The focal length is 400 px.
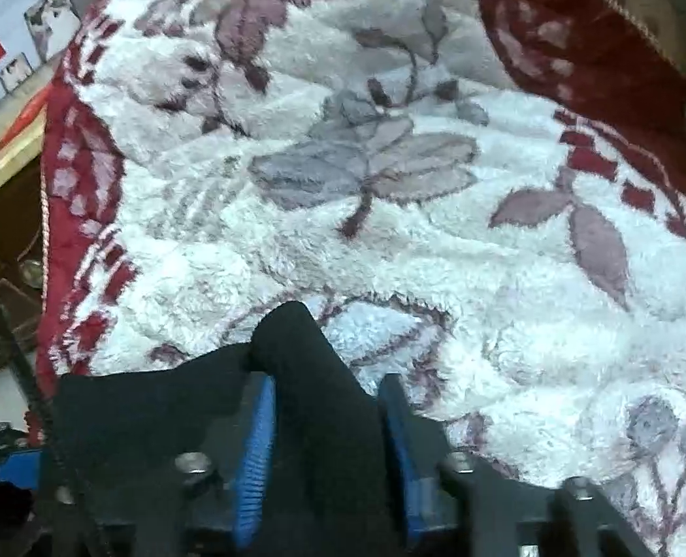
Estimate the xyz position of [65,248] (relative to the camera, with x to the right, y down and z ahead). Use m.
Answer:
(-0.207, -0.023, 0.250)

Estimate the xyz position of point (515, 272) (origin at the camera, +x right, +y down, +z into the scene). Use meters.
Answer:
(0.070, -0.003, 0.153)

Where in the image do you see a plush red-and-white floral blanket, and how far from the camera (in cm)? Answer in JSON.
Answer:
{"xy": [445, 160], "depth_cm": 20.5}

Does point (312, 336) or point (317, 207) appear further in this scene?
point (317, 207)

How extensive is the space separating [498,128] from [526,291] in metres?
0.12

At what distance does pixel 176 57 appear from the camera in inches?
9.67

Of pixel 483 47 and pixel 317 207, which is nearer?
pixel 317 207

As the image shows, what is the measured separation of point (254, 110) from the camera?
0.26 m

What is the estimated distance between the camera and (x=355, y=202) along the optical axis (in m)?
0.19

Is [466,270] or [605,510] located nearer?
[605,510]

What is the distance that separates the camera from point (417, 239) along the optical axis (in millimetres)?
170

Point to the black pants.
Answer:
(314, 409)

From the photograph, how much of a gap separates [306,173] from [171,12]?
0.643 feet

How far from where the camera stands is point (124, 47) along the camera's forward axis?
9.85 inches

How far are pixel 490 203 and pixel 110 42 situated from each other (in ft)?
1.06

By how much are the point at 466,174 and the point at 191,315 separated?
0.15 metres

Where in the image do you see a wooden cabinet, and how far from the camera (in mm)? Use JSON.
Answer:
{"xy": [3, 232], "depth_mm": 492}

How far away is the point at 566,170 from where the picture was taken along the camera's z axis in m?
0.19

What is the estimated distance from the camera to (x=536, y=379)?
12.1 centimetres

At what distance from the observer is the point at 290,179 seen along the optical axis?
0.709 feet
